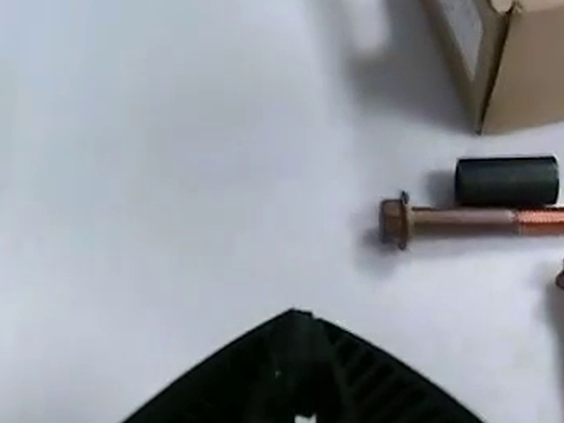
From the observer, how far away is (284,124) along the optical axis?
278mm

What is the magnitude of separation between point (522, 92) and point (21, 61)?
19.6cm

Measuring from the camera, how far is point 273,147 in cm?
27.3

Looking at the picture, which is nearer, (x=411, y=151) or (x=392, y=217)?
(x=392, y=217)

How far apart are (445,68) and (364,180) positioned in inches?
2.48

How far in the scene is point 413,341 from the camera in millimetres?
229

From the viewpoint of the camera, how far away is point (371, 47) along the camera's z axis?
0.295 meters

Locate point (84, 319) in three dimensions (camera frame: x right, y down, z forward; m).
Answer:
(-0.064, 0.035, 0.243)

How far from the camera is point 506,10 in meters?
0.217

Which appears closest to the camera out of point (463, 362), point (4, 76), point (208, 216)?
point (463, 362)

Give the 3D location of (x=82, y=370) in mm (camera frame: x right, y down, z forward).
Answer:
(-62, 50, 234)

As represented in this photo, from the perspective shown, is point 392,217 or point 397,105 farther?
point 397,105

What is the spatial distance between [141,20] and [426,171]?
0.137 meters

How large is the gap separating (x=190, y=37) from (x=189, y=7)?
0.017 meters

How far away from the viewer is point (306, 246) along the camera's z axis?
9.86 inches

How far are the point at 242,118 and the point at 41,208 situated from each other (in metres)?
0.079

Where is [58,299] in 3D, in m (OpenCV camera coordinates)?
(-0.073, 0.029, 0.248)

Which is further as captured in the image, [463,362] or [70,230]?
[70,230]

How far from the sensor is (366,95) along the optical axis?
0.927 feet

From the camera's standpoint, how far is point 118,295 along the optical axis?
0.247 m

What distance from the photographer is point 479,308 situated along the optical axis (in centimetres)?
23.3

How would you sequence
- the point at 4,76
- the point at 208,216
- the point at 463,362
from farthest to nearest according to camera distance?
the point at 4,76, the point at 208,216, the point at 463,362

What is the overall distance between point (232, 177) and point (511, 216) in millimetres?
100
